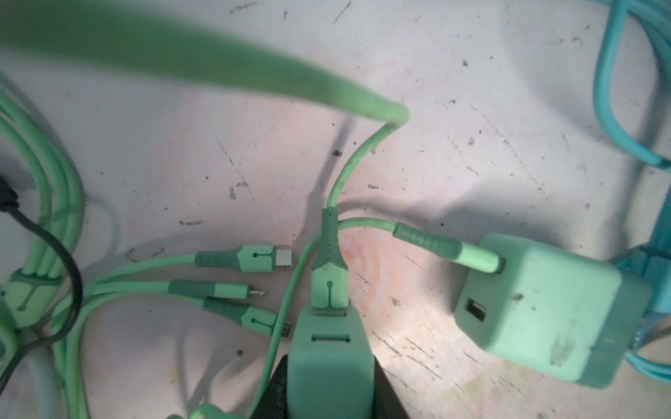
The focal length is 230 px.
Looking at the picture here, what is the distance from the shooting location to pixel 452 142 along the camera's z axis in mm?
97

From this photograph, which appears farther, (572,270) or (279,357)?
(279,357)

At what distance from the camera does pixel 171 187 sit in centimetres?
10.1

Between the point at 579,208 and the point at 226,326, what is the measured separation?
16.1 cm

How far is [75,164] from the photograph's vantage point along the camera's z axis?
0.332 ft

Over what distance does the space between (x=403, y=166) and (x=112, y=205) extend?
0.417 ft

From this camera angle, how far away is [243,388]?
0.363 feet

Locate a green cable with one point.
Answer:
(329,286)

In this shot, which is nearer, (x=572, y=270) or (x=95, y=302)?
(x=572, y=270)

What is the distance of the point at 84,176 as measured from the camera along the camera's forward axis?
0.102m

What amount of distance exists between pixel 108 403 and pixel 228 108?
0.142m

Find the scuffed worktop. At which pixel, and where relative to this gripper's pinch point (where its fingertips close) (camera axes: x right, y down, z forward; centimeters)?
(453,108), offset (5.3, -9.7, 0.2)

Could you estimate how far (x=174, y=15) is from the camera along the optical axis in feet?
0.310

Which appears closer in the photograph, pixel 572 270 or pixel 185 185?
pixel 572 270

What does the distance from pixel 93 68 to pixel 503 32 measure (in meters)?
0.166

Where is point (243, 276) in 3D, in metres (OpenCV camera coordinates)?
(-0.037, 0.020, 0.105)

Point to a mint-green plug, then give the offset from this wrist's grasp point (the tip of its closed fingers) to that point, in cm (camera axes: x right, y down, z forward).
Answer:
(329, 362), offset (0.2, -1.5, -2.7)

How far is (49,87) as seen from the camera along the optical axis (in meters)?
0.098

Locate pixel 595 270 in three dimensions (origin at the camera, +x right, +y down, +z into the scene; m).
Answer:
(0.087, 0.012, 0.076)

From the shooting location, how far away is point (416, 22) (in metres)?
0.093
